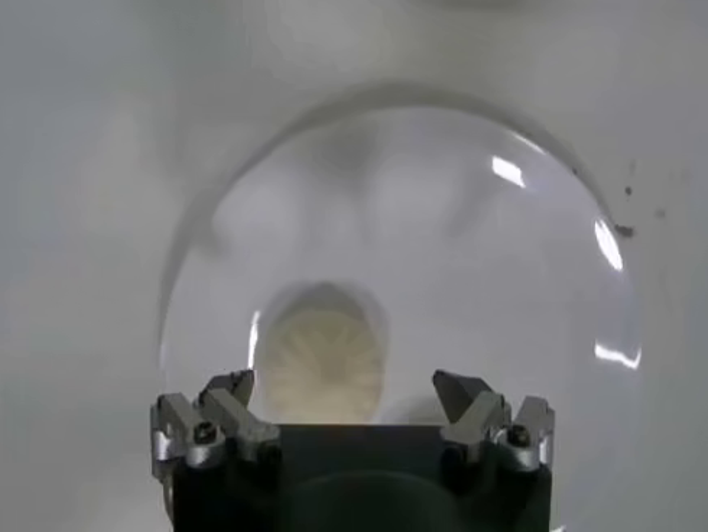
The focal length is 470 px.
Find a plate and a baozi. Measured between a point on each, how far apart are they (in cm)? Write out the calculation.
Plate: at (434, 217), depth ~ 31.2 cm
Baozi: at (321, 362), depth ~ 30.7 cm
Difference across the image ~ 12.0 cm
Depth difference = 31.2 - 30.7 = 0.5 cm
Distance = sqrt(difference across the image**2 + depth difference**2) = sqrt(12.0**2 + 0.5**2) = 12.0 cm
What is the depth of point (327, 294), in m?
0.309
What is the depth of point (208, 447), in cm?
13.8
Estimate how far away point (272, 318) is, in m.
0.305
